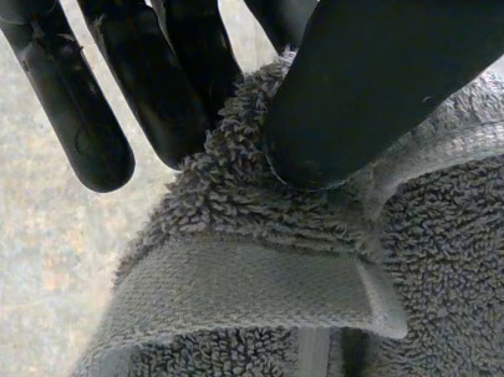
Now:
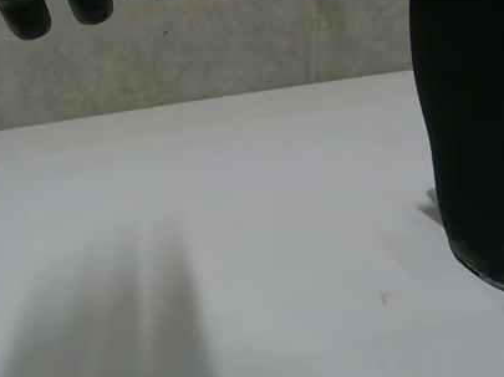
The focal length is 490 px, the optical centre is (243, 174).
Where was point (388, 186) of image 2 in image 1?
out of view
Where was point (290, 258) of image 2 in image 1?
out of view
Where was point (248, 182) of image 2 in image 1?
out of view
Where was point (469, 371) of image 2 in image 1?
out of view
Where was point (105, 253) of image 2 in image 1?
out of view
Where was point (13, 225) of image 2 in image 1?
out of view
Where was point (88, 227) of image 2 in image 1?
out of view
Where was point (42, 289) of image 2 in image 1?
out of view
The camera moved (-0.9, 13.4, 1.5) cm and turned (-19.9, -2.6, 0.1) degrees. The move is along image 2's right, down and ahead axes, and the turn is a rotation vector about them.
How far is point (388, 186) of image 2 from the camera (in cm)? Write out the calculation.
In image 1: out of view, so can't triangulate
Depth: about 36.8 cm
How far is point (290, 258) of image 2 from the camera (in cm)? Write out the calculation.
In image 1: out of view, so can't triangulate
Depth: about 28.6 cm
